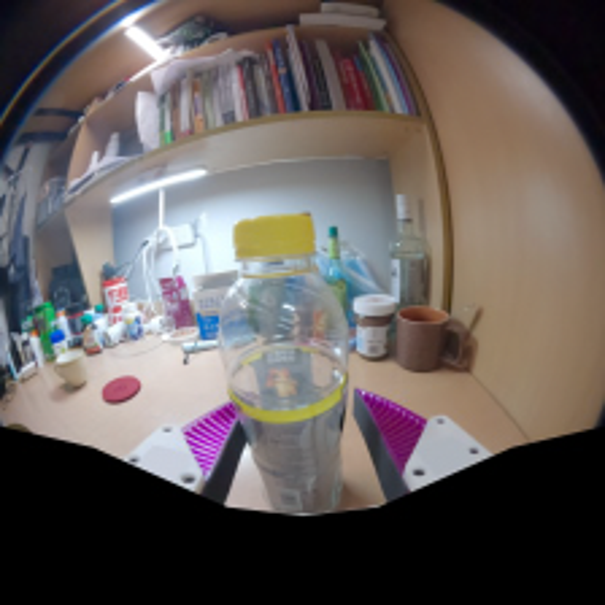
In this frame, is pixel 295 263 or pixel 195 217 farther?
pixel 195 217

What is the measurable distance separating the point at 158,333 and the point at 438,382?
735 millimetres

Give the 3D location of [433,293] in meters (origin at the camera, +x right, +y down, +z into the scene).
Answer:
(0.278, -0.017, 0.454)

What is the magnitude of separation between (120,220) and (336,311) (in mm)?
1093

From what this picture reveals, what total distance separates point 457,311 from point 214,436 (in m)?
0.459

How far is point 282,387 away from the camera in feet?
0.320

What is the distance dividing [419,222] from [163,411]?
0.629m

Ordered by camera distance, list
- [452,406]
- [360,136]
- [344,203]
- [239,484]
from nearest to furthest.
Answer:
[239,484], [452,406], [360,136], [344,203]

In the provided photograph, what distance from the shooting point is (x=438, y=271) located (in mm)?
425

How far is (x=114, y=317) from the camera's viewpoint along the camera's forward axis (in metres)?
0.610

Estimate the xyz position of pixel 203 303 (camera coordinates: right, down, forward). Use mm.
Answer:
(-249, 7, 551)

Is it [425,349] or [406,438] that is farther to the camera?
[425,349]

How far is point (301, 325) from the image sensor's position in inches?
3.90

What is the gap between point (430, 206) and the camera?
414mm

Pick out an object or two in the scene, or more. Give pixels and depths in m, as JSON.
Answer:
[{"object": "red lid", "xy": [120, 390], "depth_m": 0.310}, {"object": "light wooden desk", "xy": [460, 401], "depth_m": 0.269}, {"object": "small jar", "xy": [374, 328], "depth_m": 0.414}, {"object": "brown mug", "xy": [422, 336], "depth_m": 0.353}]

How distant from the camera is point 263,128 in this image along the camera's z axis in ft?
1.163

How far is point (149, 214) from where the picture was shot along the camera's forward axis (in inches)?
29.24

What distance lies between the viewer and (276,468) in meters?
0.114
